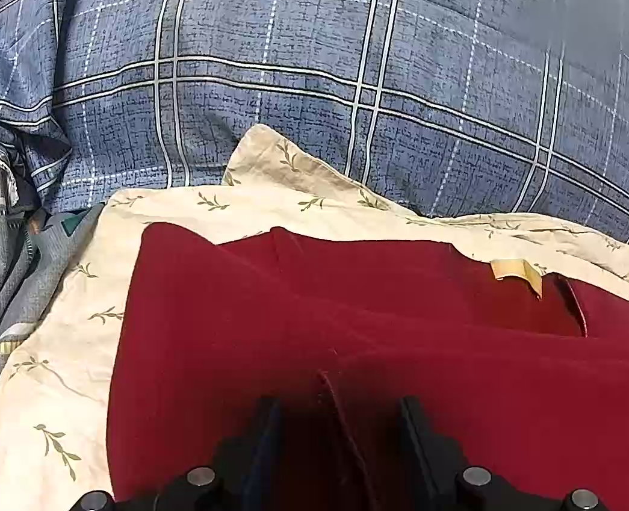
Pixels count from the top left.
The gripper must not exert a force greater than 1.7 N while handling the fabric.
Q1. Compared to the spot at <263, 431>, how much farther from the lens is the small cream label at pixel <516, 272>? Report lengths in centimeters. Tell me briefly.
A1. 12.5 centimetres farther.

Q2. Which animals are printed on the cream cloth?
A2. The cream cloth is printed with leafy sprigs, not animals.

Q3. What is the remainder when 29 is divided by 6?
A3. Five

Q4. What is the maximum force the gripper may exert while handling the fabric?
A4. The gripper may exert a maximum force of 1.7 N.

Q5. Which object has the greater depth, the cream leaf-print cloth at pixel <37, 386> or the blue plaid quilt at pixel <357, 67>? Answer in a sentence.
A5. The blue plaid quilt lies farther out.

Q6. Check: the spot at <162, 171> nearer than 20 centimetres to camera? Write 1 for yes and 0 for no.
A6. 0

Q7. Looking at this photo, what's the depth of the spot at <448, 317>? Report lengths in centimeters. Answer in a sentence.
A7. The camera is 17.6 centimetres from the spot at <448, 317>.

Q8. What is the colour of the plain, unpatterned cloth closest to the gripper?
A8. Dark red

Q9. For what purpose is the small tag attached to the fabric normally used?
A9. Showing brand, size or care information

